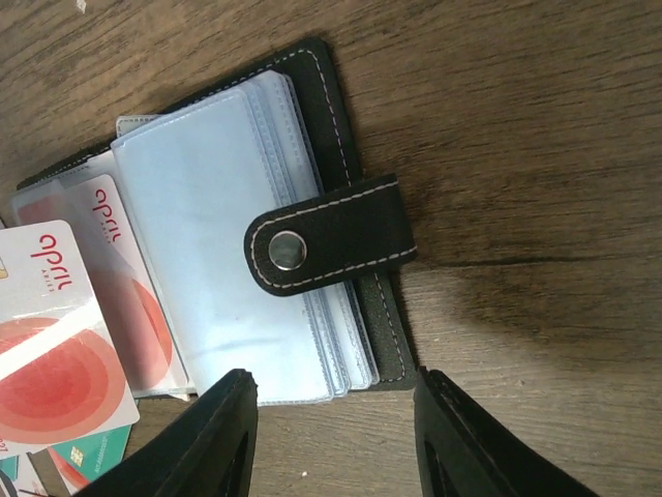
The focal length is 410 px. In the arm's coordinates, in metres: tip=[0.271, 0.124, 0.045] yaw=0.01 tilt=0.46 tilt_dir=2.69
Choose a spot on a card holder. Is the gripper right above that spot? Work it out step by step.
Card holder: pixel (306, 62)
Going straight down, the gripper lands at: (372, 346)
Offset right in the image: about -0.020 m
Offset up in the image: about 0.079 m
Image right, in the arm's axes = (cos(yaw), sin(yaw)) = (cos(0.01), sin(0.01)) = (1.000, 0.010)
Image up, in the arm's axes = (-sin(yaw), cos(yaw)) = (-0.010, 1.000)
Move = offset right * image right + offset up * image up = -0.020 * (1.000, 0.010) + 0.079 * (-0.010, 1.000) = (-0.021, 0.079) m
Goal = tip + move = (0.271, 0.124) + (-0.021, 0.079) = (0.250, 0.203) m
Length of the move = sqrt((-0.021)^2 + 0.079^2) = 0.082 m
Lined up (within 0.02 m)? 0.082 >= 0.02, so no
